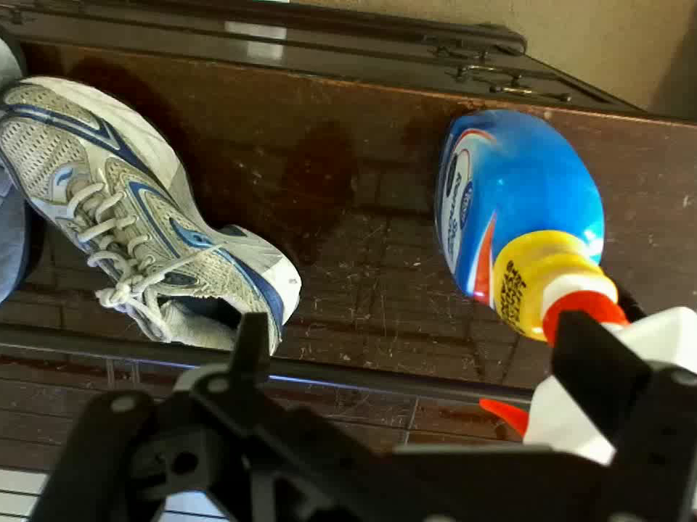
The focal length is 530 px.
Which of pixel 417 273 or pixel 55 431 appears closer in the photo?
pixel 417 273

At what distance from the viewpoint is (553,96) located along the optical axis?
1.450ft

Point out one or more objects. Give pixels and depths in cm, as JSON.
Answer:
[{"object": "laced running shoe", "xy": [132, 202], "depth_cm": 35.5}, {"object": "dresser", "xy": [369, 144], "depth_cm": 41.9}]

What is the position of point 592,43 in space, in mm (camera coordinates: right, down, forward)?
(480, -432, 1093)

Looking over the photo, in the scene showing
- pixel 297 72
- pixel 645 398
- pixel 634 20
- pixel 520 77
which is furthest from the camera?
pixel 634 20

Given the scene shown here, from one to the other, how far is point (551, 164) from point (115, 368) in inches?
18.02

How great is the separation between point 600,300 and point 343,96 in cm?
24.0

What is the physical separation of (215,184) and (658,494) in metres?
0.40

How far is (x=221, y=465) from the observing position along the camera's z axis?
11.5 centimetres

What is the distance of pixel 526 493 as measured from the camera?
87 mm

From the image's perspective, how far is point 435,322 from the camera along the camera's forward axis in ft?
1.65

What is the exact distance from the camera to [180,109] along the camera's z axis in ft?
1.33

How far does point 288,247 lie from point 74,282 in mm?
209

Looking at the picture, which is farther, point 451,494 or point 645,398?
point 645,398

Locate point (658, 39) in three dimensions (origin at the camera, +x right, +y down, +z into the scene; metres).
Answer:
(0.601, -0.433, 1.083)

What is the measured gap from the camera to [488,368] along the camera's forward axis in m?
0.53

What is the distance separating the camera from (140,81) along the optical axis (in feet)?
1.29

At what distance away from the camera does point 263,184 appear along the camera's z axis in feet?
1.43
